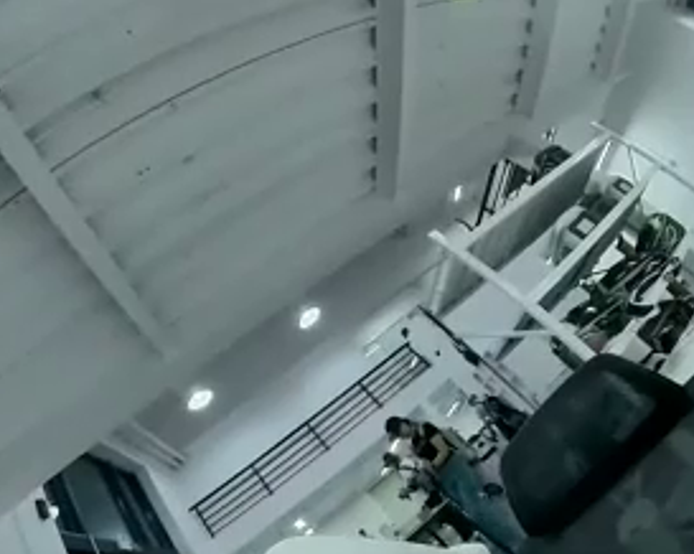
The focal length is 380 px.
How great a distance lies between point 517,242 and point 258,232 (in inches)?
67.42

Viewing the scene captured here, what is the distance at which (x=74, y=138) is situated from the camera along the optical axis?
4.538 feet

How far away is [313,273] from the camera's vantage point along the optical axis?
275.9cm

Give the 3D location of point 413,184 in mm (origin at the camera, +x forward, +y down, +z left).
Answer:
(3136, -733, -522)

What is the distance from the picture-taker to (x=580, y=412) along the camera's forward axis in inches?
24.79

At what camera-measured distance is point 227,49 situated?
170.0cm

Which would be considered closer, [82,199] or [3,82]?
[3,82]

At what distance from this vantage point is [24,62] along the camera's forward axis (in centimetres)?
108.6

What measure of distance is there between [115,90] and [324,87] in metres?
1.184

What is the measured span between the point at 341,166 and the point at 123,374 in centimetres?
203.0

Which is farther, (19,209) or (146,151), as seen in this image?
(146,151)

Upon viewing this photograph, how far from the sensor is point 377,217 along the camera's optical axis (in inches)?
116.79

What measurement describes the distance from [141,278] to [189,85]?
3.464ft

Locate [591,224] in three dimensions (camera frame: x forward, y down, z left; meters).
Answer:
(2.354, -0.377, -1.527)

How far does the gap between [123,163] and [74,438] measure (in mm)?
1676

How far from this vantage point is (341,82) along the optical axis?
230.9 cm

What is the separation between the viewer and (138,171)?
5.544 ft

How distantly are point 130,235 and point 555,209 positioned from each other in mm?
2808

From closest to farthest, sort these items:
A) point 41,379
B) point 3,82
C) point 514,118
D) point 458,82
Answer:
point 3,82
point 41,379
point 458,82
point 514,118

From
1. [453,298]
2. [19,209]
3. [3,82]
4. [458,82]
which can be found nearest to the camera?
[3,82]

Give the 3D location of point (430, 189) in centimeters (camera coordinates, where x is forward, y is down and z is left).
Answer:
(323.4, -71.7, -68.1)

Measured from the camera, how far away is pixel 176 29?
1.478 meters

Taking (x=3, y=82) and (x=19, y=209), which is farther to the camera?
(x=19, y=209)
